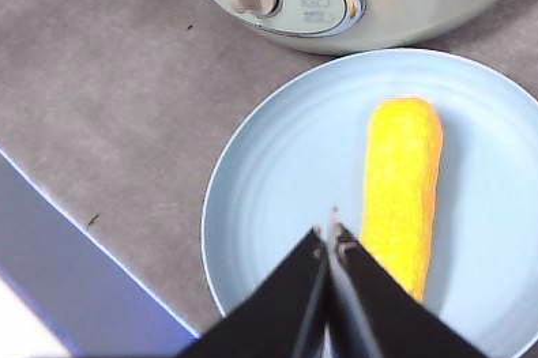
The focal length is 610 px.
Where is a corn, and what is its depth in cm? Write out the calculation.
Location: (405, 131)
Opposite edges: (363, 194), (435, 201)
Span in pixels = √((435 − 363)² + (201 − 194)²) = 72 px
Actual span ≈ 3.8 cm
Depth = focal length × actual span ÷ span in pixels = 610 × 3.8 ÷ 72 = 32.2 cm
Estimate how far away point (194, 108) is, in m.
0.416
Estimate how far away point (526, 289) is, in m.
0.299
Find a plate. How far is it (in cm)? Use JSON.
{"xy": [511, 192], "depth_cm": 32.9}
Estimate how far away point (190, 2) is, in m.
0.475
